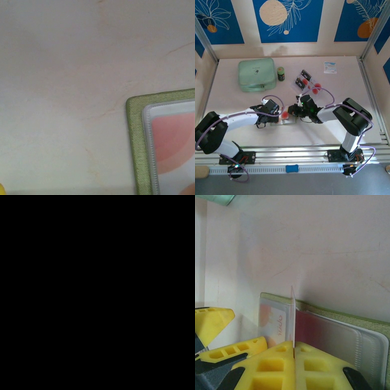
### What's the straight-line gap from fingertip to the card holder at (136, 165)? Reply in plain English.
The fingertips are 22 mm from the card holder at (136, 165).

